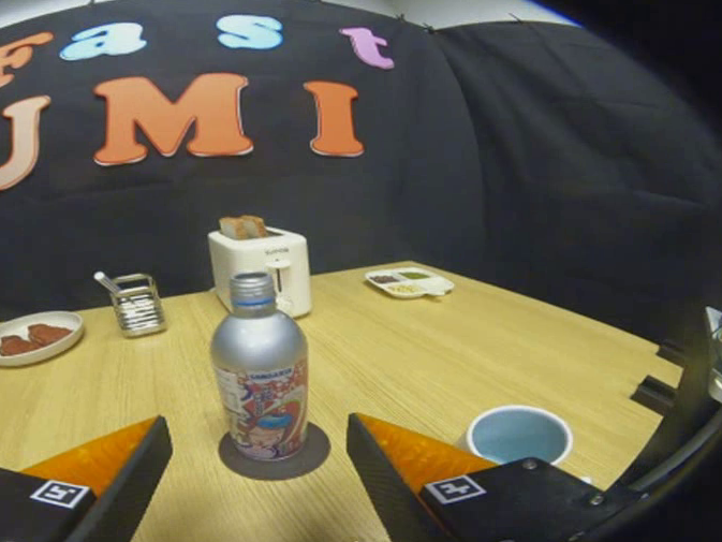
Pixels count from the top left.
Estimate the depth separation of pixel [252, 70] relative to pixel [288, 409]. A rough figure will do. 0.38 m.
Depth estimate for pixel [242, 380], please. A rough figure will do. 0.19 m.
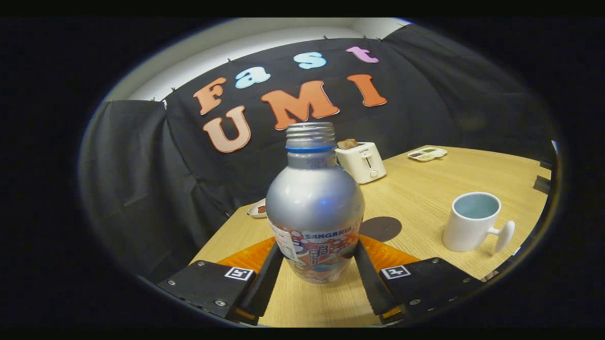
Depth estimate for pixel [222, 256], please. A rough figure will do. 0.34 m.
